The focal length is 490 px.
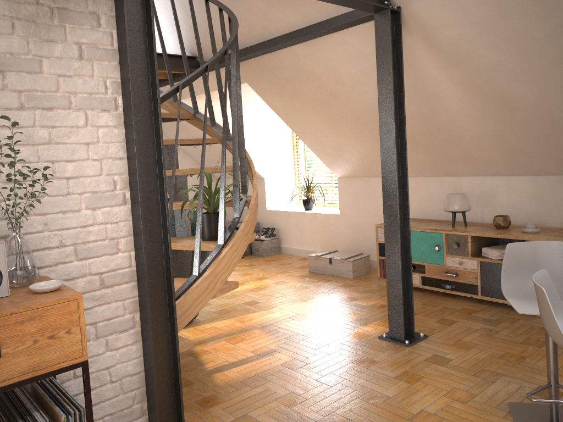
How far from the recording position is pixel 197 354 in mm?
3520

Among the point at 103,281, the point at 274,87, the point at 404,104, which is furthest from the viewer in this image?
the point at 274,87

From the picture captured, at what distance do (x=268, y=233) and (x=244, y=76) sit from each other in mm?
2609

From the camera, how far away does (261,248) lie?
682cm

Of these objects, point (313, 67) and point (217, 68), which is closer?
point (217, 68)

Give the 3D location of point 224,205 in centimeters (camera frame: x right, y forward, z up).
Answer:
(-34, 286, -9)

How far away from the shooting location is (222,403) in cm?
279

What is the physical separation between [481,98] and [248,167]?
1.91 m

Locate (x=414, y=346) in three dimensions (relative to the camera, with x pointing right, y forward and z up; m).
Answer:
(0.93, 3.42, -1.10)

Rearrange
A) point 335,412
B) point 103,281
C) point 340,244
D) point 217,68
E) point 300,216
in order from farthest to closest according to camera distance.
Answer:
point 300,216
point 340,244
point 217,68
point 335,412
point 103,281

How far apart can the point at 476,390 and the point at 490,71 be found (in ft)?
7.20

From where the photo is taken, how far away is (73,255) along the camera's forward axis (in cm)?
207

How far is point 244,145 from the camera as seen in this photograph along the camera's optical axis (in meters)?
3.29

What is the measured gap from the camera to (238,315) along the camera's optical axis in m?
4.35

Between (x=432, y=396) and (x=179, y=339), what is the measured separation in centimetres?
144

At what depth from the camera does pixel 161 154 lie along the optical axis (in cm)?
223

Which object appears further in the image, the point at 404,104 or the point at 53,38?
the point at 404,104

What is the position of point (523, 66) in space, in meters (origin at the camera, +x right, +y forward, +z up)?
(1.68, 3.38, 0.86)

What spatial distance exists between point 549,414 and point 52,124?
2.73 m

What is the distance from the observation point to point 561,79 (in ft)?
10.9

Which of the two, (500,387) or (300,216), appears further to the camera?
(300,216)

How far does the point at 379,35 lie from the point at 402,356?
7.24ft

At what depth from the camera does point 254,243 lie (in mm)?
6944
